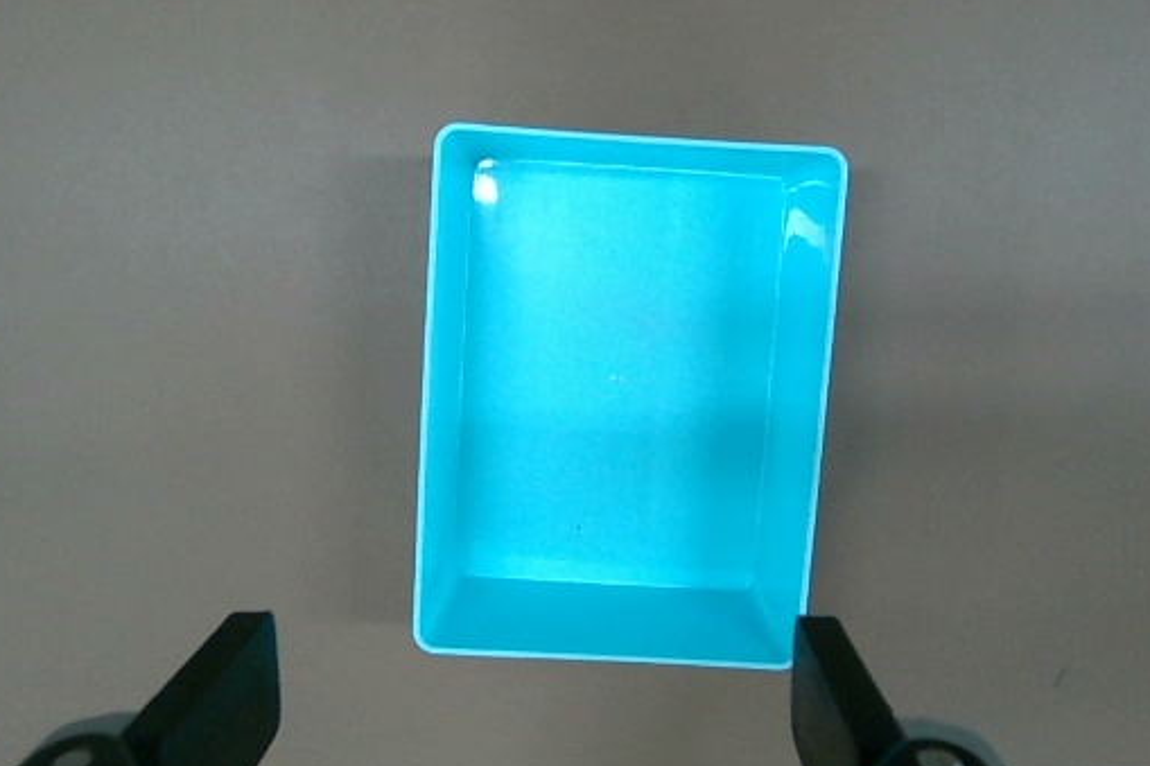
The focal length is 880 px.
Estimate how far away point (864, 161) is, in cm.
61.4
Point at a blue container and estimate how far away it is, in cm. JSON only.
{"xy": [631, 290], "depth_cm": 61.9}
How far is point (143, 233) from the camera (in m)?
0.606
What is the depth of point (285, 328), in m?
0.616
